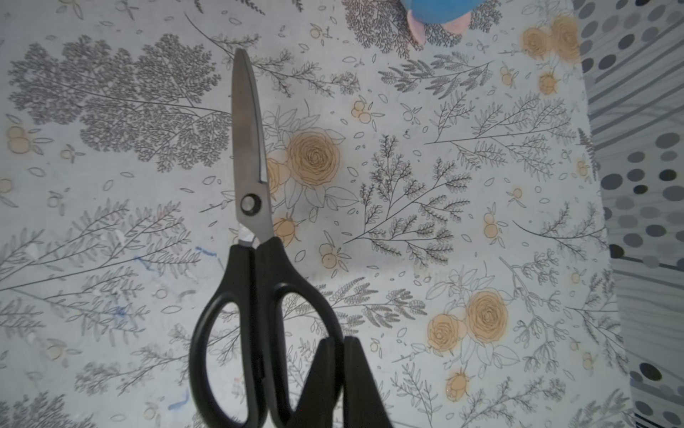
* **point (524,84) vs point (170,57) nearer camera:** Point (170,57).
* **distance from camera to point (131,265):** 15.1 centimetres.
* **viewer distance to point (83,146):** 15.2 centimetres.
